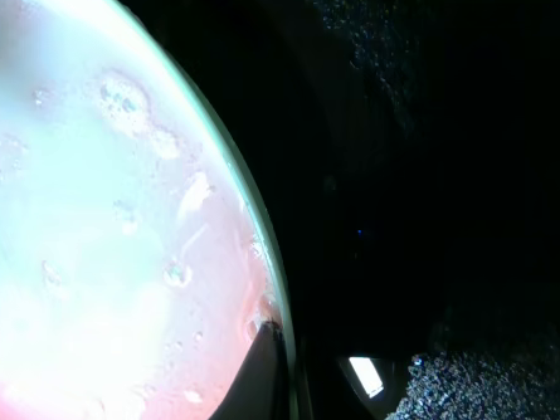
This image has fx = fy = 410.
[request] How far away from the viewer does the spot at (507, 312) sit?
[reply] 8.7 centimeters or so.
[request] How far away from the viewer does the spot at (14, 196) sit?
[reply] 11.9 centimeters or so.
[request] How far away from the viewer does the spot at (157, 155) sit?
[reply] 9.9 centimeters or so.
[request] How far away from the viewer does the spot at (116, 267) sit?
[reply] 11.4 centimeters or so.
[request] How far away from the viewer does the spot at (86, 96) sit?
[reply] 10.0 centimeters or so.
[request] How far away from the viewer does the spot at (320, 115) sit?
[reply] 8.7 centimeters or so.
